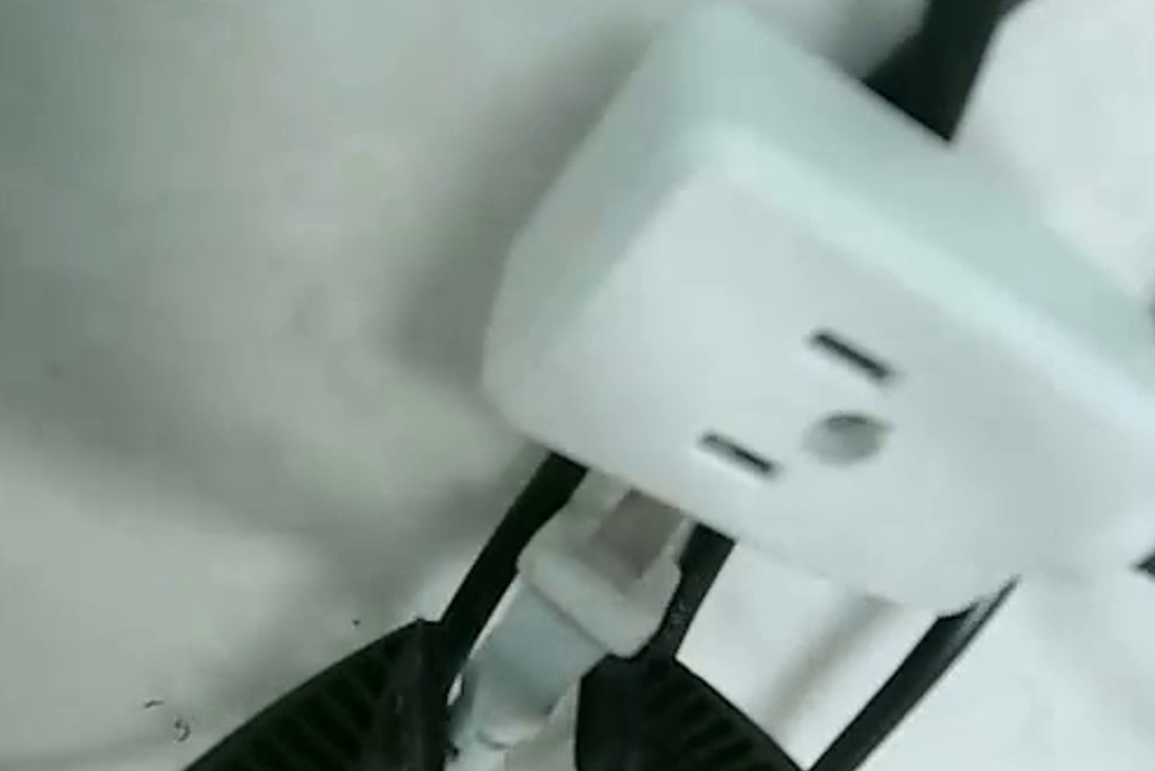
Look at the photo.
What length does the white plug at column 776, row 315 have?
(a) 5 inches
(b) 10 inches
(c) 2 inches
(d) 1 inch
(c)
